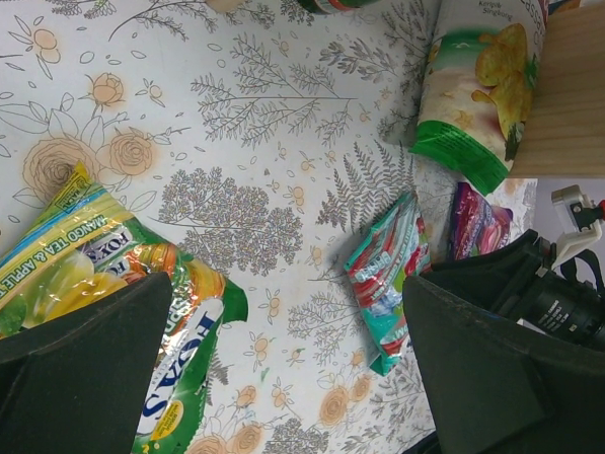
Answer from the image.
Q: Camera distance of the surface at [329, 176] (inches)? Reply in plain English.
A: The depth of the surface at [329, 176] is 14.4 in.
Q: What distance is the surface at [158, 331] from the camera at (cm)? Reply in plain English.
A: The estimated depth of the surface at [158, 331] from the camera is 13.7 cm.
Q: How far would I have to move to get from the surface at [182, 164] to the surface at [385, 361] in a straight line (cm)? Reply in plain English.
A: Measured point to point, the surface at [182, 164] and the surface at [385, 361] are 28.6 cm apart.
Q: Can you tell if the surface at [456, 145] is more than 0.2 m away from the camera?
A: Yes.
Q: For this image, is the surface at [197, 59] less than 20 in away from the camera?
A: Yes.
